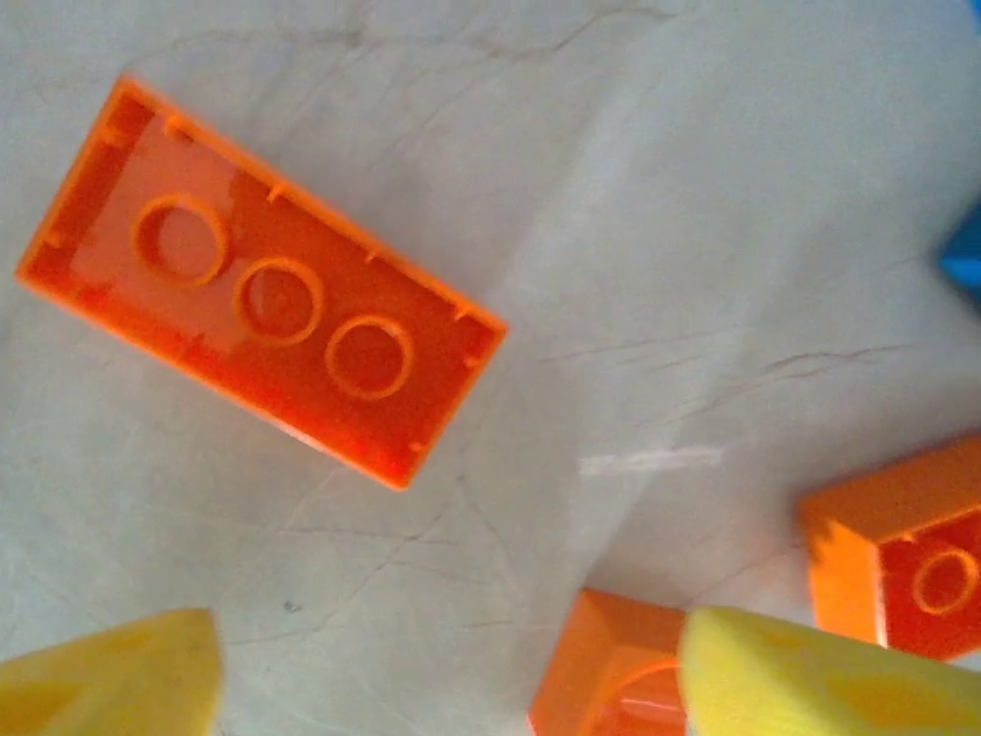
Q: Which sits closer to the frame's left border: the small orange brick located at (611, 717) or the long orange brick located at (262, 305)?
A: the long orange brick
Q: Pulling the long orange brick located at (262, 305) to centre it in the picture: is the leading edge its left or right side?
A: right
